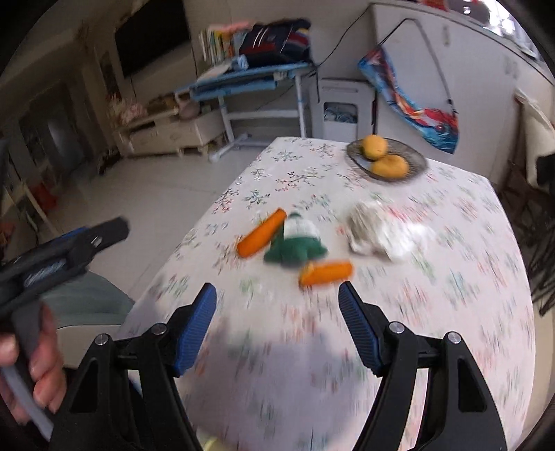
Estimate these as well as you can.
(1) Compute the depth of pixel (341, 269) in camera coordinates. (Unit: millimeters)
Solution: 191
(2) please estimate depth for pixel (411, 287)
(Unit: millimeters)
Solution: 181
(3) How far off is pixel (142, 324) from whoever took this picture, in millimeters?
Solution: 182
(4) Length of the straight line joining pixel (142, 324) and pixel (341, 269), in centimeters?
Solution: 21.7
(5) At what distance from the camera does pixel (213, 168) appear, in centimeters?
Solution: 133.7
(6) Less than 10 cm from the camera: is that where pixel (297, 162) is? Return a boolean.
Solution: False
